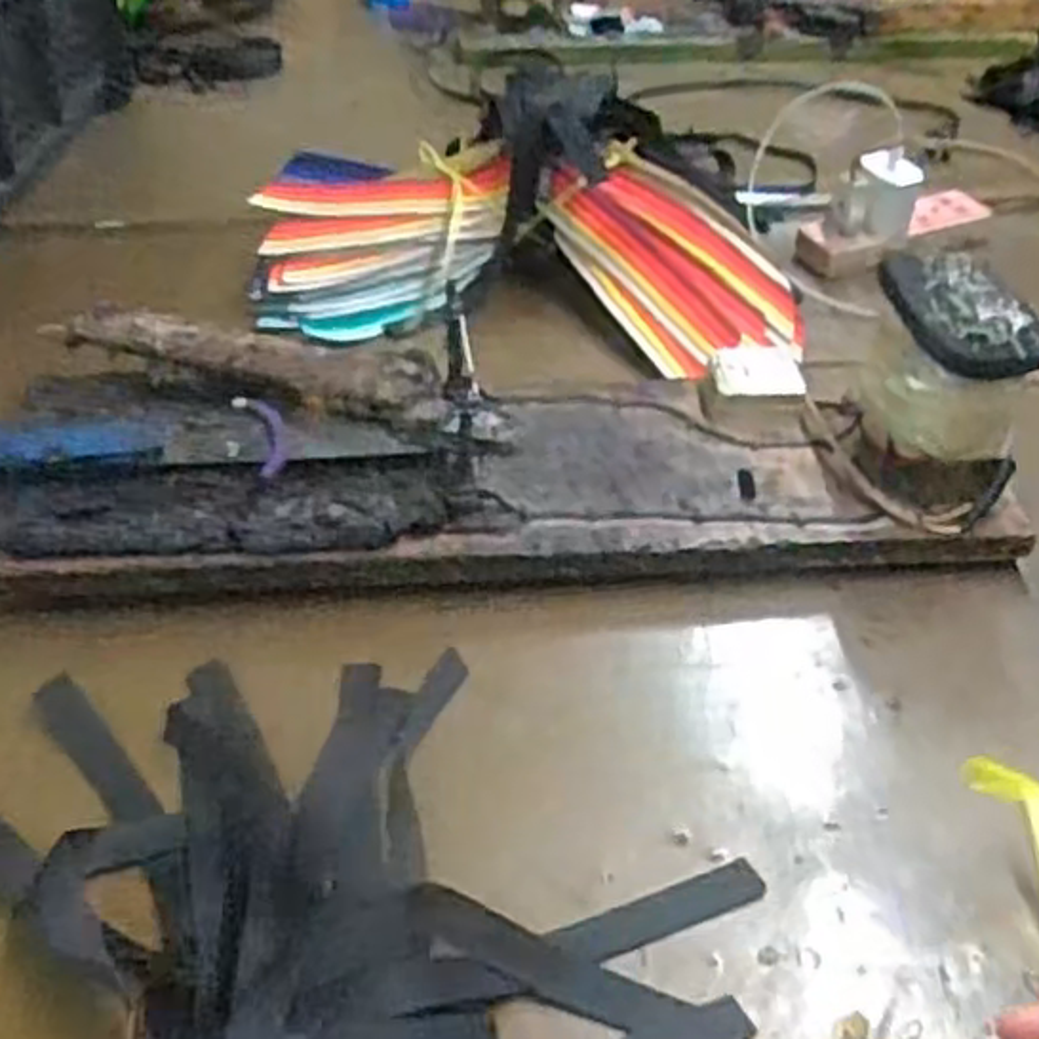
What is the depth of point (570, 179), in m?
0.728
